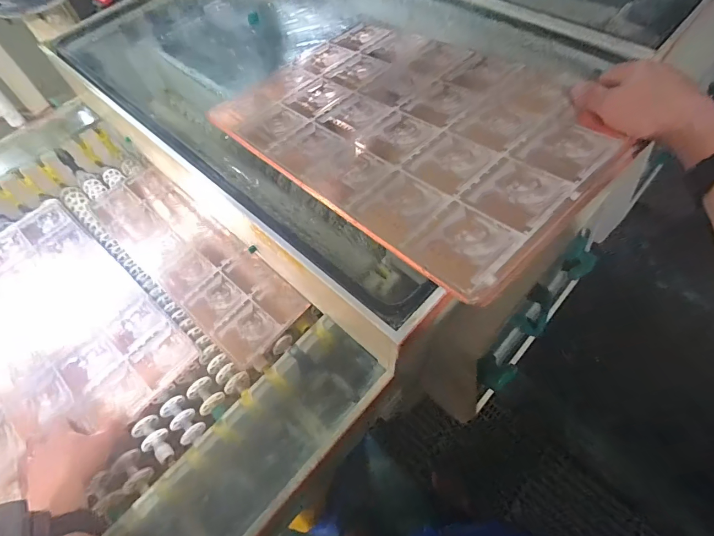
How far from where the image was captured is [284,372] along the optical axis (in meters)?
0.510

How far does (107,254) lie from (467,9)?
31.77 inches

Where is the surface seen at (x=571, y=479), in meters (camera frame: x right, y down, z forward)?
(0.677, 0.668, 1.213)

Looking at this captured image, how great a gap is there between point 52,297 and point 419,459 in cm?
113.7

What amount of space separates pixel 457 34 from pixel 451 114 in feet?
1.043

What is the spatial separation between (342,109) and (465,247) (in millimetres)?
293

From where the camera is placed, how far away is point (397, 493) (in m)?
1.250

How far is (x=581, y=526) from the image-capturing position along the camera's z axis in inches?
45.61

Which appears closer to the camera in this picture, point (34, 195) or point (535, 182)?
point (535, 182)

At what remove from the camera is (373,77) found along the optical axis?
0.559 meters

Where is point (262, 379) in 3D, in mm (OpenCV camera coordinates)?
(-129, 151, 499)

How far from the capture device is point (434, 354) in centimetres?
65.6

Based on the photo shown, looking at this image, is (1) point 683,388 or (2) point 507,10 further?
(1) point 683,388

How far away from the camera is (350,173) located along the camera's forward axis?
45.7 cm

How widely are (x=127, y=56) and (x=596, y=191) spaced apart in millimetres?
939

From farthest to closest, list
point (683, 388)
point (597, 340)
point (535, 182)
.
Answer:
point (597, 340)
point (683, 388)
point (535, 182)

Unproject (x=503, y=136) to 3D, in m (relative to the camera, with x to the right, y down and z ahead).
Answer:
(0.171, -0.155, 0.446)

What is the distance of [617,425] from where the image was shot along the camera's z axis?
1177 millimetres

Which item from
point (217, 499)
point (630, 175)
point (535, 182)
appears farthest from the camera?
point (630, 175)

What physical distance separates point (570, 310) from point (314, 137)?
1.067 metres

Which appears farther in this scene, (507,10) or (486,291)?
(507,10)

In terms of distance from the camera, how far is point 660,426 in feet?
3.561

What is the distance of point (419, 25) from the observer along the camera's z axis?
2.459 feet
